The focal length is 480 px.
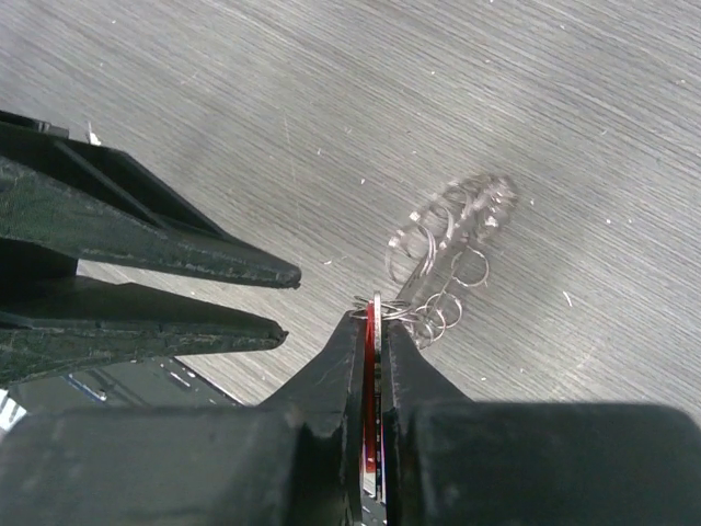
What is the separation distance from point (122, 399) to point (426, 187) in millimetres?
263

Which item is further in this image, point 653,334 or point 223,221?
point 223,221

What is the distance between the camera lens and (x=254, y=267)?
0.447ft

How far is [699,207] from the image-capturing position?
25.2cm

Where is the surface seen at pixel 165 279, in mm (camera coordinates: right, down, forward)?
(-127, 12, 338)

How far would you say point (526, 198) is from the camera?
276mm

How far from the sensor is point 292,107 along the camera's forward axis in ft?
1.013

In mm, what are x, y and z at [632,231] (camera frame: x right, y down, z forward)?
(163, -18, 261)

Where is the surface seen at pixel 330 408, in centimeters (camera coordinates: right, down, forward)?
(-0.3, 2.3, 7.6)

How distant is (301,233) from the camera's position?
31.2 cm

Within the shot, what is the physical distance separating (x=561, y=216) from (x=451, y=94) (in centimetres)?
9.8

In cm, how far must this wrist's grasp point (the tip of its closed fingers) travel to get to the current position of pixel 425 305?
15.0

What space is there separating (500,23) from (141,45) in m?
0.238

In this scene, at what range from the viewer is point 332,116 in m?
0.303

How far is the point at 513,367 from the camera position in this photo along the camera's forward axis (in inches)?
11.12

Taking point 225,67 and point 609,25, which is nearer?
point 609,25

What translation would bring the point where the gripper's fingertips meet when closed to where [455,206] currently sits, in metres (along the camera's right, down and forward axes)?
(0.056, -0.054, 0.137)

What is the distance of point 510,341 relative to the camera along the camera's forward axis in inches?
11.11

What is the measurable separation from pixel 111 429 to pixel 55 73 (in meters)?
0.400

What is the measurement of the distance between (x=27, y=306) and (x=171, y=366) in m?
0.231

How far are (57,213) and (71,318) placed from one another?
1.04 inches

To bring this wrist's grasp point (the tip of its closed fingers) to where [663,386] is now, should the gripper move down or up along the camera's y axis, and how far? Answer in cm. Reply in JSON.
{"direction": "down", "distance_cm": 5.2}

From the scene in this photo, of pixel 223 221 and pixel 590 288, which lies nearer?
pixel 590 288

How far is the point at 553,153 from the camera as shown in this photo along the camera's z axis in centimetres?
27.0

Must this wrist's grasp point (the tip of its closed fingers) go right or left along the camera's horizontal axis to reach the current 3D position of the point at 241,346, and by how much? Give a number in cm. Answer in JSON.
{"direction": "left", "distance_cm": 4.0}
